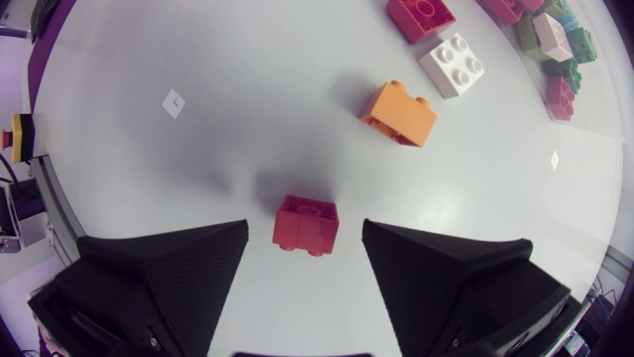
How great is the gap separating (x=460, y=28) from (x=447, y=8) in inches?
1.35

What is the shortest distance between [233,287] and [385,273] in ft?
0.416

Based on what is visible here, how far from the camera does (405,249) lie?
6.9 centimetres

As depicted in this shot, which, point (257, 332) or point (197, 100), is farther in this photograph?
point (257, 332)

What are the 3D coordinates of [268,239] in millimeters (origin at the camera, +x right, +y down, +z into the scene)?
(-26, 49, 145)

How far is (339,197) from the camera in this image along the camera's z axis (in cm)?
13.8

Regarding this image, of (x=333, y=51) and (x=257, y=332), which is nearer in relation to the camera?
(x=333, y=51)

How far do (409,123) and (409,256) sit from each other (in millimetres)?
62

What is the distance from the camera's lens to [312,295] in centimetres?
15.0

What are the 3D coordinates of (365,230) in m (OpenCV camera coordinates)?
(0.028, 0.032, 0.107)

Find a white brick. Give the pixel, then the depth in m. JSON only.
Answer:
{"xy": [451, 64], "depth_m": 0.103}

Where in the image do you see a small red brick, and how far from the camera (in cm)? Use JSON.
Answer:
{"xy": [306, 223], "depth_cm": 10.8}

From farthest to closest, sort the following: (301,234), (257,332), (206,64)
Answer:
(257,332) > (206,64) > (301,234)

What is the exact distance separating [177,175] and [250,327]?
0.145 m

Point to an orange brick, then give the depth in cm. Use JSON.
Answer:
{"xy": [402, 112], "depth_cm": 9.9}

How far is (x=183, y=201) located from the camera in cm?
14.6

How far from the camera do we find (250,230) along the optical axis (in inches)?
5.72

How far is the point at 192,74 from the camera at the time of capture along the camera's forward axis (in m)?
0.133

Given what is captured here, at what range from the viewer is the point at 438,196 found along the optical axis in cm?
13.4

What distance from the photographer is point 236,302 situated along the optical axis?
15.6cm
